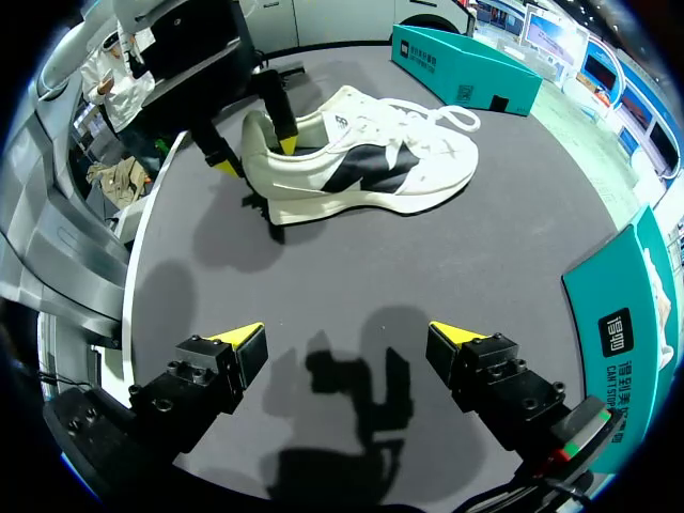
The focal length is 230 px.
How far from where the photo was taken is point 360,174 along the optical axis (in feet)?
0.70

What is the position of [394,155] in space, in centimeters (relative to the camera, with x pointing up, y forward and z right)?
(9.1, 21.2, 4.8)

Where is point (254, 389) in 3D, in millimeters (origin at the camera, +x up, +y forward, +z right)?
(-140, 176, -90)

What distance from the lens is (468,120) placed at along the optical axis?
0.37 m

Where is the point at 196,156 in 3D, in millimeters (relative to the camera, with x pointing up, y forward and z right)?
(180, 356, -303)

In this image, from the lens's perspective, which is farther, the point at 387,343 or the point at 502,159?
the point at 502,159

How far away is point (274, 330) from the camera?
205 millimetres

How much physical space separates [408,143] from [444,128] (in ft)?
0.28

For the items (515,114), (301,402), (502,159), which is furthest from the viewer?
(515,114)

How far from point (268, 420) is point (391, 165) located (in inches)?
11.12

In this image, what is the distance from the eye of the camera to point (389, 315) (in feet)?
0.68

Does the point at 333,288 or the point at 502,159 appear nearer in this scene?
the point at 333,288

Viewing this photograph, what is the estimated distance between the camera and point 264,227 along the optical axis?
10.32 inches

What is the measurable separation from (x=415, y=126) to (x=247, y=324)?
0.28 meters

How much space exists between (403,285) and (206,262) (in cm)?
23.3

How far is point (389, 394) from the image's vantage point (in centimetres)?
17.1

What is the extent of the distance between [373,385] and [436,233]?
17.5 centimetres

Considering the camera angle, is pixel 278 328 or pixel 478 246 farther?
pixel 478 246

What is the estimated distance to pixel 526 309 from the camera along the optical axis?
19.4 cm

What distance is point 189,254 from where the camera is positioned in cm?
25.0

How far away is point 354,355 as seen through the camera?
192mm

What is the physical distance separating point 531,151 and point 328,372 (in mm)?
532

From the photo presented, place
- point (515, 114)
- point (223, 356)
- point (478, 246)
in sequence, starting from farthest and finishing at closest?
1. point (515, 114)
2. point (478, 246)
3. point (223, 356)
